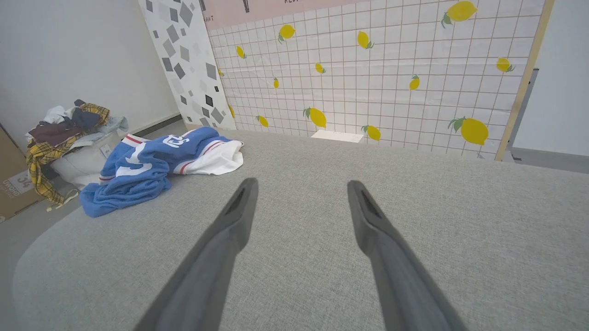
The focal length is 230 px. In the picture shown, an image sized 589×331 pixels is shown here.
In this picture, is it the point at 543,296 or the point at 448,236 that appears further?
the point at 448,236

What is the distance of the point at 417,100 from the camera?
0.795 m

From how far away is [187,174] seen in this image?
42.8 cm

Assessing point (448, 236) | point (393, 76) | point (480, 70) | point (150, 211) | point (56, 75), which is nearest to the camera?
point (448, 236)

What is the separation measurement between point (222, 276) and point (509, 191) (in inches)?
14.05

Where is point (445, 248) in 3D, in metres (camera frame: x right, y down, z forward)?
(0.147, 0.083, 0.219)

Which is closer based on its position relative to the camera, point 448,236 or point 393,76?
point 448,236

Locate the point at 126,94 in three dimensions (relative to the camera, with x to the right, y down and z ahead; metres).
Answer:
(-1.294, -0.538, 1.713)

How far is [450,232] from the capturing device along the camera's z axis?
0.768ft

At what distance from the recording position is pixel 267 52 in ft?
3.308

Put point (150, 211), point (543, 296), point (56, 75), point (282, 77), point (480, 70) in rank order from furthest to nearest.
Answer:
point (56, 75)
point (282, 77)
point (480, 70)
point (150, 211)
point (543, 296)

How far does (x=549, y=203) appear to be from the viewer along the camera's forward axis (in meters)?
0.248

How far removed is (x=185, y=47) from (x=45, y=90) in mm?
990

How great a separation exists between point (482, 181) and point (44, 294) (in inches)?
23.23

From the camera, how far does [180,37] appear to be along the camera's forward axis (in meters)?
1.233

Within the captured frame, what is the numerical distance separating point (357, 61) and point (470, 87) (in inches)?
14.62

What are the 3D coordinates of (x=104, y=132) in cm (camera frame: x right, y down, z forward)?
(-105.9, -17.6, 123.4)

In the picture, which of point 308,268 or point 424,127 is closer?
point 308,268

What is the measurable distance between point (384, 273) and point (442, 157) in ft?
1.207

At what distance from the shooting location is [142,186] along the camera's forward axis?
363mm

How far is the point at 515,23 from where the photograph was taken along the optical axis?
0.570m

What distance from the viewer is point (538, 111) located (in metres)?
0.769

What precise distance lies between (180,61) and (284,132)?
0.785 m
